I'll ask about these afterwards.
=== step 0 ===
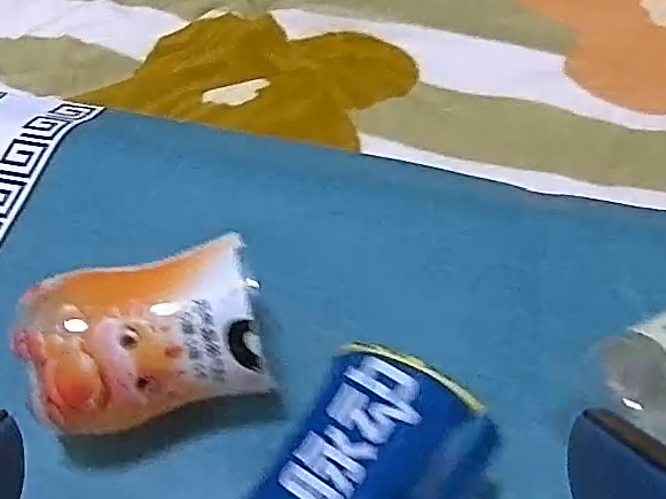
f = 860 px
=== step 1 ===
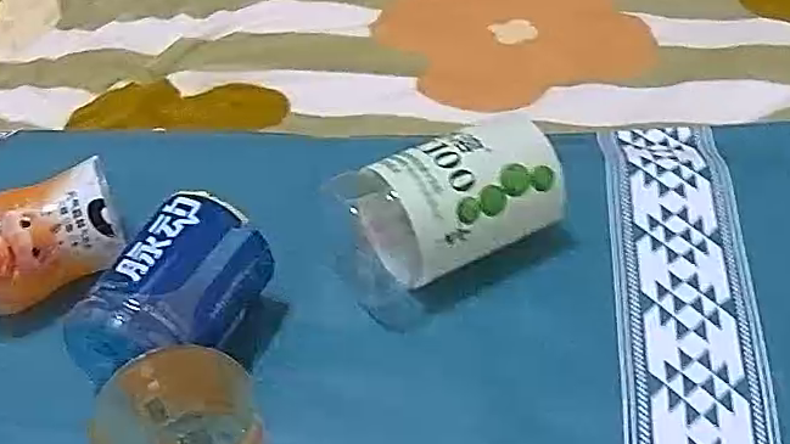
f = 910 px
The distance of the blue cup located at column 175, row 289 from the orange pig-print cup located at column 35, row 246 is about 9.5 cm.
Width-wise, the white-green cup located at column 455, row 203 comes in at 6.0 cm.
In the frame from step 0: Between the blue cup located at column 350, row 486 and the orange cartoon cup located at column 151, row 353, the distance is 8.3 cm.
